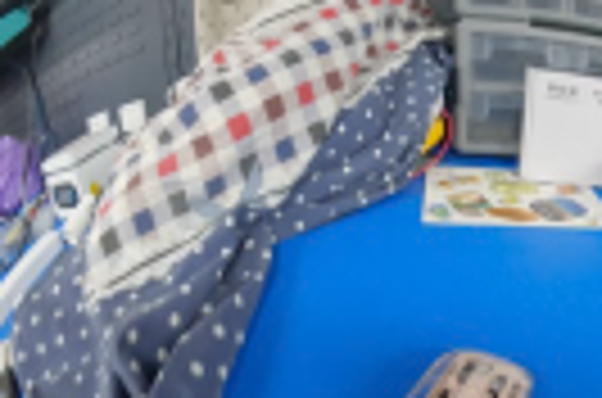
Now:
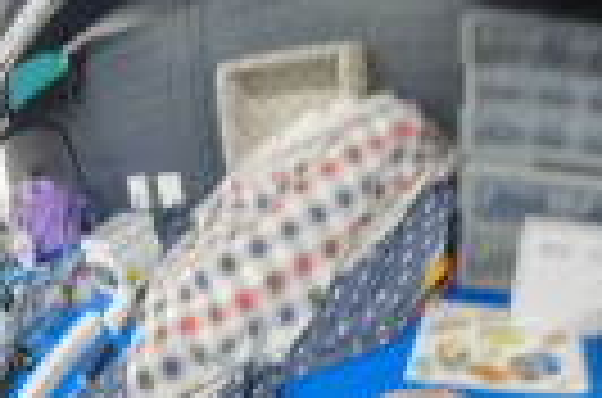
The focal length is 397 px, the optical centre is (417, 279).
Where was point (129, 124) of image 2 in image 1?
[91, 61]
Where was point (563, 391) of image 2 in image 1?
[596, 226]
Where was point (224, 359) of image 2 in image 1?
[209, 206]
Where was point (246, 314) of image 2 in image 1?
[240, 143]
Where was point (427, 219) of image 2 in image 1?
[427, 70]
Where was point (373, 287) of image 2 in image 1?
[377, 130]
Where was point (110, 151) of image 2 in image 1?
[71, 94]
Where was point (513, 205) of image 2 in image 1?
[512, 59]
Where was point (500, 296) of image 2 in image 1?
[503, 158]
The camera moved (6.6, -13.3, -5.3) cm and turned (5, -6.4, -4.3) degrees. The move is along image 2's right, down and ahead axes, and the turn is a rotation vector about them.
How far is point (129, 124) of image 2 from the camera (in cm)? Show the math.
Match in image 1: (91, 61)
Lens distortion: too large to triangulate
Estimated depth: about 77.9 cm
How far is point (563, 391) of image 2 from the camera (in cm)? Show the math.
Match in image 1: (596, 226)
Lens distortion: too large to triangulate
Estimated depth: about 41.9 cm
